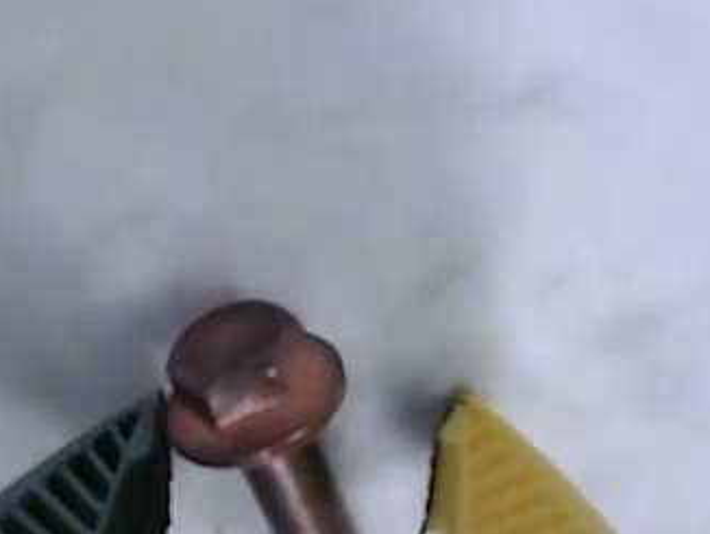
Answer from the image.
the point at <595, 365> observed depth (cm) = 12.1
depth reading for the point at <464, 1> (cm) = 9.9
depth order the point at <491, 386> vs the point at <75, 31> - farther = point at <491, 386>
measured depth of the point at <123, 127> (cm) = 9.7
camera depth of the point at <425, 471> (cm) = 12.4
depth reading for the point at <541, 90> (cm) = 10.5
